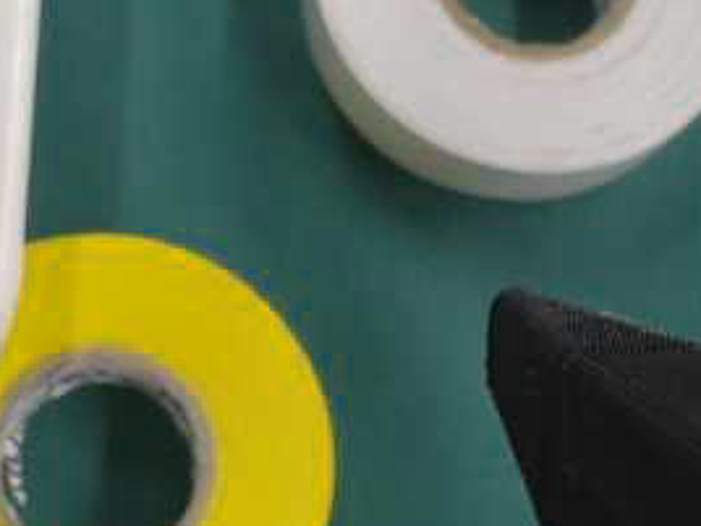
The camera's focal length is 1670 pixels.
What is the direct line distance between the spot at pixel (260, 116) and the spot at pixel (660, 448)? (Unit: centimeters) Digits only.
=> 18.1
please estimate depth for the spot at pixel (542, 98)
(Unit: centimeters) Digits only.
=> 28.2
Find out if the spot at pixel (9, 302) is farther than 16 cm from the camera
=> Yep.
Guess how far the spot at pixel (503, 456) is from the lens. (Unit: centimeters) Digits only.
=> 28.7
Could you work out the distance between the spot at pixel (9, 302) and the spot at pixel (542, 98)? (Unit: centimeters) Digits only.
=> 9.7
how much further back is the spot at pixel (493, 150) compared to the spot at pixel (660, 448)
(Unit: centimeters) Digits only.
=> 15.7
Camera-to-spot at pixel (105, 194) range? (Unit: centimeters) Digits only.
=> 28.7
